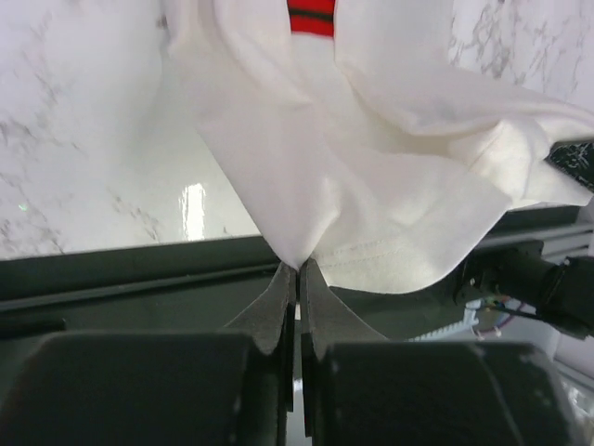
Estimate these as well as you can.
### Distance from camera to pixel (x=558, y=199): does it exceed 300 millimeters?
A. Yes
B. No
B. No

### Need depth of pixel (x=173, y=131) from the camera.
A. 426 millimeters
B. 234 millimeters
B. 234 millimeters

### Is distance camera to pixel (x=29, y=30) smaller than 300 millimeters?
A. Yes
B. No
A. Yes

